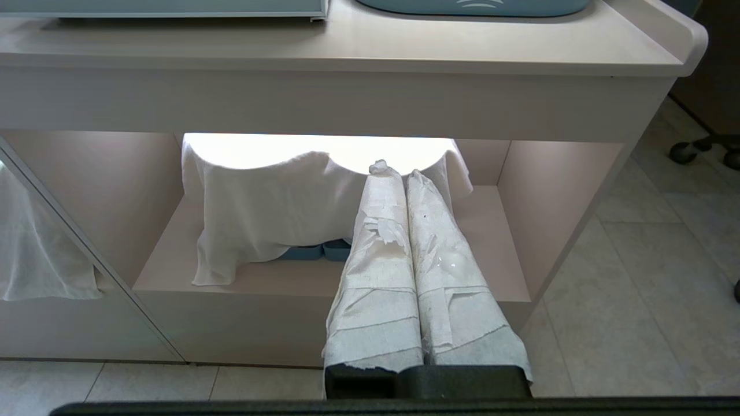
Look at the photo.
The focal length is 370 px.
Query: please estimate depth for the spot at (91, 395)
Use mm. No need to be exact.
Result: 988
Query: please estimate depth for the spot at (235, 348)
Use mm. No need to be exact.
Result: 955
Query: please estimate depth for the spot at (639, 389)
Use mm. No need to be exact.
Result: 1031
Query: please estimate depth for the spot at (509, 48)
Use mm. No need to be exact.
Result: 411
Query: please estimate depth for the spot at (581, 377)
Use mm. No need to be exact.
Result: 1053
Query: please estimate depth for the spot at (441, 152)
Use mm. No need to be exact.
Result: 684
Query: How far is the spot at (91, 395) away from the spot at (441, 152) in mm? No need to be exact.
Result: 1101
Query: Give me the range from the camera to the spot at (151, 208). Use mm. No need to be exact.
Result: 819
